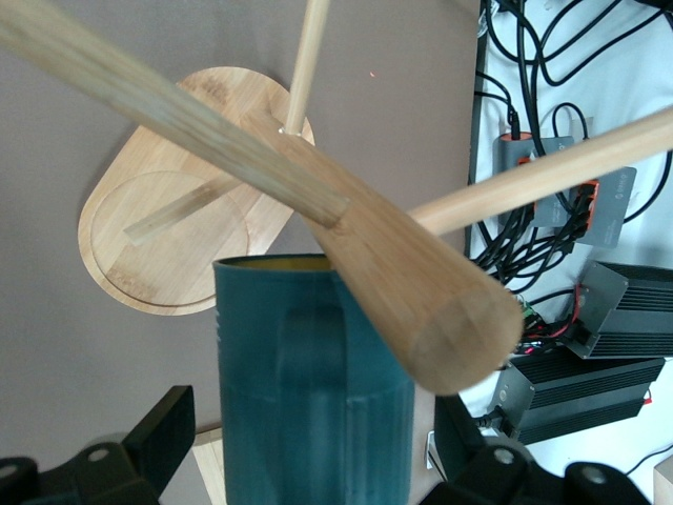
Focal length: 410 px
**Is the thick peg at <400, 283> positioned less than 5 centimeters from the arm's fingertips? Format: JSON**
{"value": false}

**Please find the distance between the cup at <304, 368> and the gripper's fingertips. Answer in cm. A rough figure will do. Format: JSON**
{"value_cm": 6}

